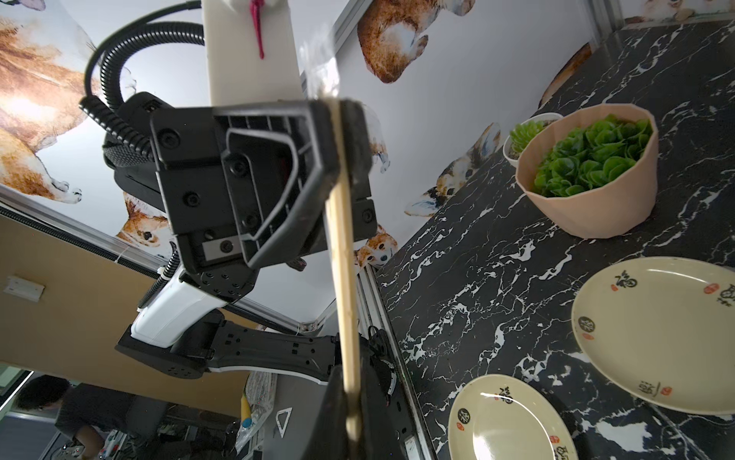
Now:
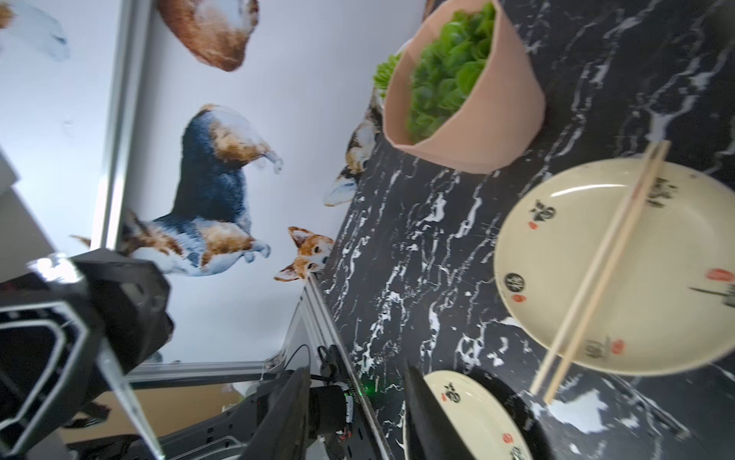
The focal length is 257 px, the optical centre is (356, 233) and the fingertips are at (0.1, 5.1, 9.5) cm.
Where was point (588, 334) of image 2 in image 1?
[644, 377]
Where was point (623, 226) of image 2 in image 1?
[693, 309]
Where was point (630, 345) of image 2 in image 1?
[676, 392]
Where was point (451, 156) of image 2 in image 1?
[571, 217]
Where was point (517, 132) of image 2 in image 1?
[629, 218]
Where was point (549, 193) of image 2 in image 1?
[638, 268]
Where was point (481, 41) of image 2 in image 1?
[631, 146]
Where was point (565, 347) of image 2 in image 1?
[623, 380]
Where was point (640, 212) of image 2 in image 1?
[710, 304]
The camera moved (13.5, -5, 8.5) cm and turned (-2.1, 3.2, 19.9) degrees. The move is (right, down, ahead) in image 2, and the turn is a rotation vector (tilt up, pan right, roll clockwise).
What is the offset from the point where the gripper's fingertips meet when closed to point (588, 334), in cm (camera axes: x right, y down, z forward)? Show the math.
In image 1: (644, 377)
Lens distortion: small, but non-square pixels can throw off triangulation
Depth by eye: about 19.9 cm
Right of the camera: about 18.0 cm
Down from the camera: about 7.3 cm
Offset = (right, down, depth) - fingertips = (18.0, 7.3, 19.9) - (0.1, 5.1, 9.5) = (17.9, 2.2, 10.4) cm
If I closed now, would that point be between the fingertips? no
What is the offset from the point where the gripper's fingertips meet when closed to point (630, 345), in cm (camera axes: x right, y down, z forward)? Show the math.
In image 1: (676, 392)
Lens distortion: small
With the camera's turn undone = (676, 392) rotated by (2.1, -3.2, -19.9) degrees = (668, 264)
Parallax in y = 264 - 345 = -81 px
Pixels from centre = 264 - 233 = 31 px
Depth = (focal length * move down - pixels from centre * move ahead) / parallax = (257 * (-5) - 31 * 8.5) / (-81) = (-1285 - 263.5) / (-81) = -1548.5 / (-81) = 19.1 cm
Right of the camera: about 20.4 cm
Down from the camera: about 7.7 cm
Offset = (right, down, depth) - fingertips = (20.4, 7.7, 19.1) - (0.1, 5.1, 9.5) = (20.3, 2.6, 9.6) cm
If I closed now, would that point be between the fingertips? no
